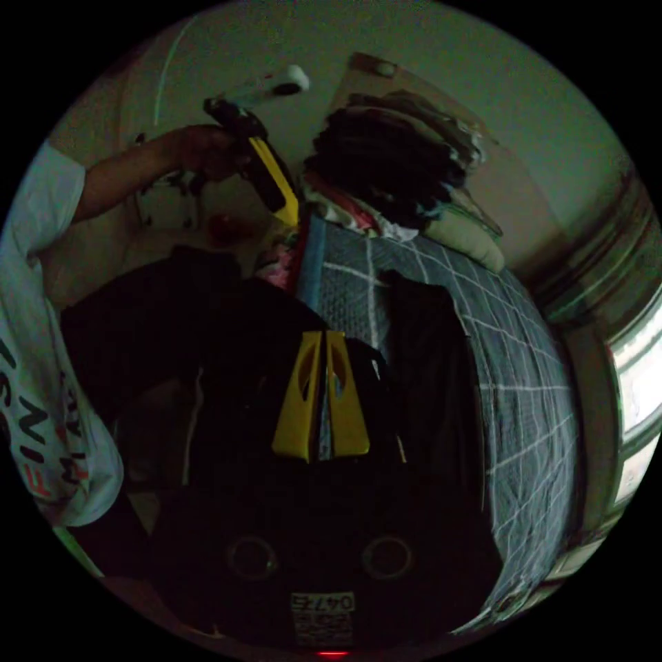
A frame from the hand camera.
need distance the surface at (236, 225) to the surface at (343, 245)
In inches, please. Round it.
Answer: 42
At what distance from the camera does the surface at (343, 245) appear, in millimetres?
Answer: 467
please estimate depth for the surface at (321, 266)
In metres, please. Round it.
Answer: 0.40
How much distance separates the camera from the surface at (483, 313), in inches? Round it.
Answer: 23
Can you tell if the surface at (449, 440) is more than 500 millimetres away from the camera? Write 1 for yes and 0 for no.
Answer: 0
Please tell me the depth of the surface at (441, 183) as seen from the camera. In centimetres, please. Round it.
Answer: 38
